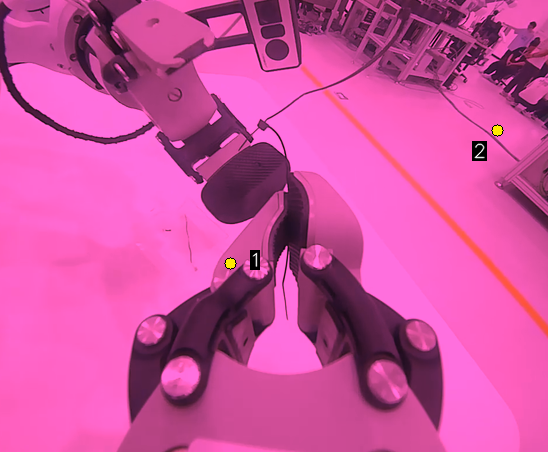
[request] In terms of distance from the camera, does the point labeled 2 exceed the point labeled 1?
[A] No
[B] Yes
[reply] [B]
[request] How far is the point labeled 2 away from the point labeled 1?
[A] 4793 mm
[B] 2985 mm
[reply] [A]
